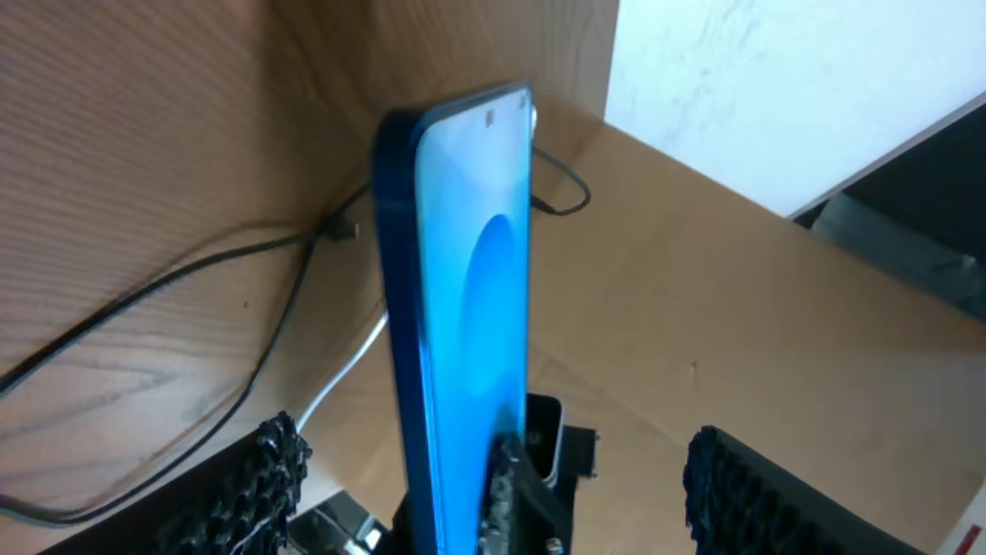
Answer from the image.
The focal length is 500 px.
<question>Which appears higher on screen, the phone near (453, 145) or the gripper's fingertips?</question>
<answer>The phone near (453, 145).</answer>
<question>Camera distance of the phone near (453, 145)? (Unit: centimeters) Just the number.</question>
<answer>8.9</answer>
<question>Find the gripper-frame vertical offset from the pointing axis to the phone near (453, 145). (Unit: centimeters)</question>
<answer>up: 5.4</answer>
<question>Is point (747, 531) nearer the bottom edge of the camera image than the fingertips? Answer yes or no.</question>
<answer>Yes.</answer>
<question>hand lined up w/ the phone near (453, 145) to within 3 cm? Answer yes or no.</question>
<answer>No.</answer>
